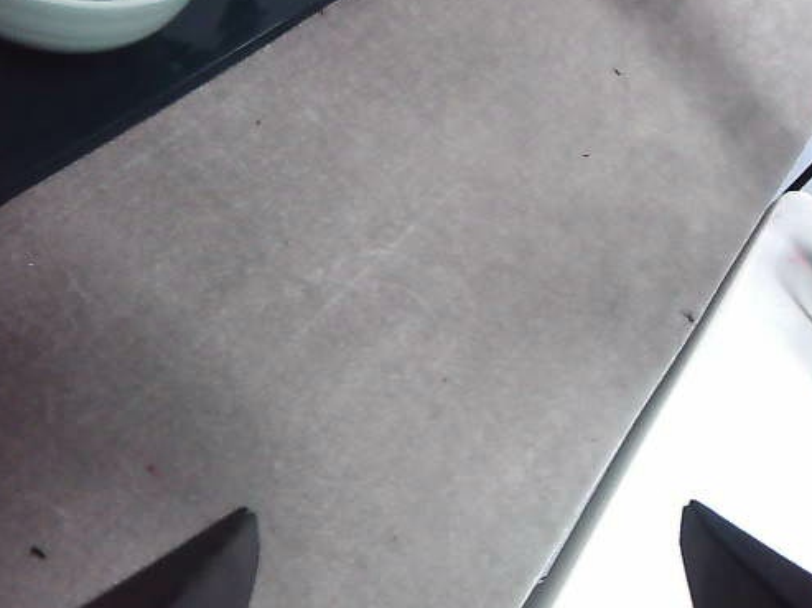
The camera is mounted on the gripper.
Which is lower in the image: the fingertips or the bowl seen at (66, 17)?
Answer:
The fingertips.
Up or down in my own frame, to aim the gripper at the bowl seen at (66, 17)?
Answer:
Up.
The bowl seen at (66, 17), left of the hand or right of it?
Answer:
Left.
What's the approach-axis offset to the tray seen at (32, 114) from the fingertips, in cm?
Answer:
Around 20.2 centimetres.
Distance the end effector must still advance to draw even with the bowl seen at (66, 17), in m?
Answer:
Around 0.170 metres.
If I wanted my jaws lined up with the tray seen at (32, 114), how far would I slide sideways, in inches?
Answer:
6.8 inches to the left.
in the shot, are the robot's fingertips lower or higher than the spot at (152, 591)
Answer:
Higher.
